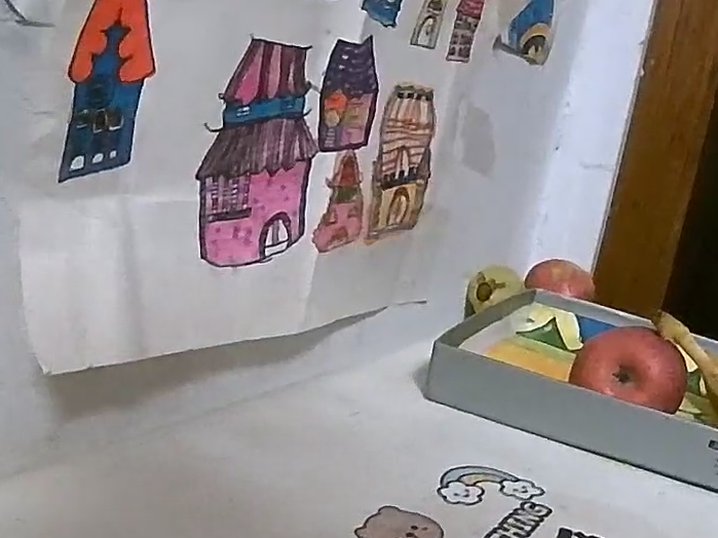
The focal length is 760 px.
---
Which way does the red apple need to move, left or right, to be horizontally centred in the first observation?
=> Left.
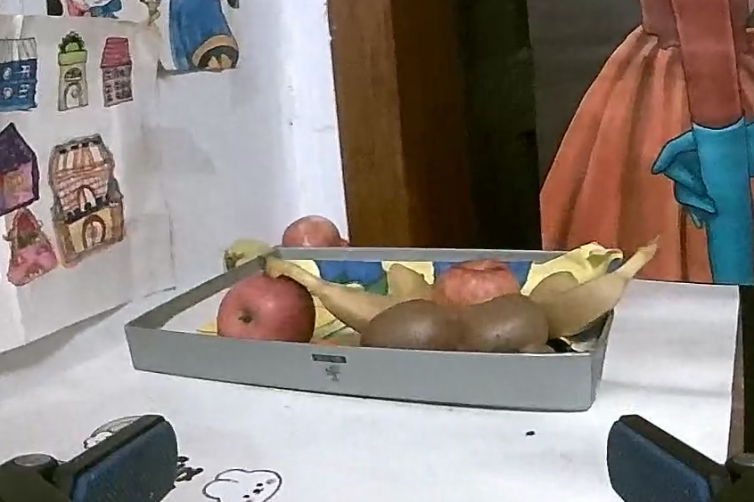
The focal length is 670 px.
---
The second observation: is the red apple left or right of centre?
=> Left.
